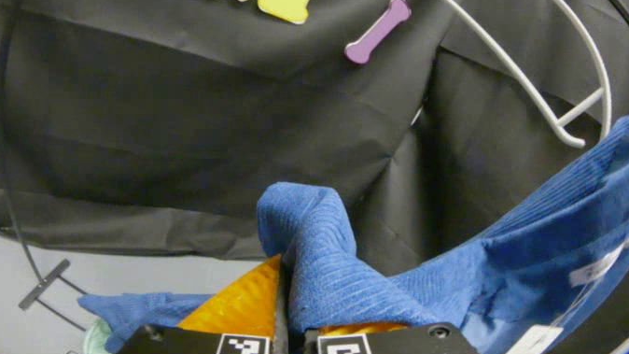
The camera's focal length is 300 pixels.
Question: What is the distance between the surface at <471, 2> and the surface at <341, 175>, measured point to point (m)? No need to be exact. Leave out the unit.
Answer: 0.88

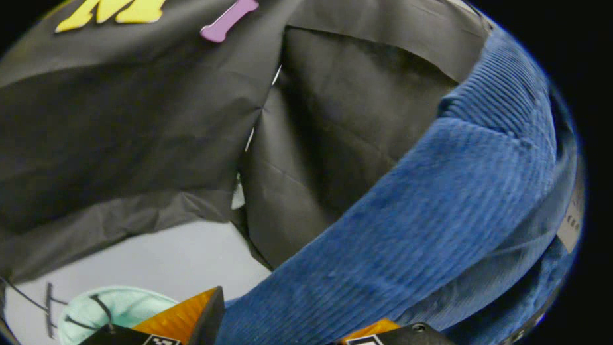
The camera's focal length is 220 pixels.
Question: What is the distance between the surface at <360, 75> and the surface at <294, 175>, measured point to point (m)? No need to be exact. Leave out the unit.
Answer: 0.52

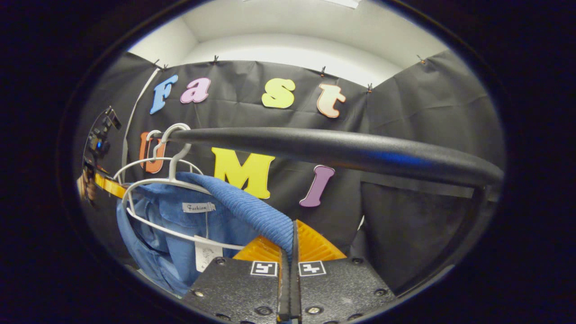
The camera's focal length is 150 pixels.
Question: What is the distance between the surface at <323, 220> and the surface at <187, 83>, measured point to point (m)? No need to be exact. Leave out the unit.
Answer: 1.38

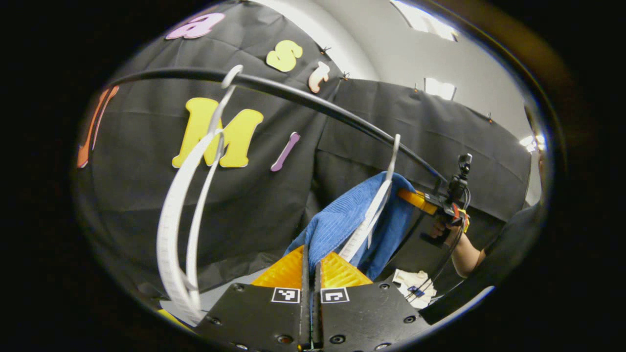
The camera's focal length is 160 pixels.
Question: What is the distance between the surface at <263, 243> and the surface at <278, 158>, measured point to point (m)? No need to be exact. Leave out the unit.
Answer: 0.74

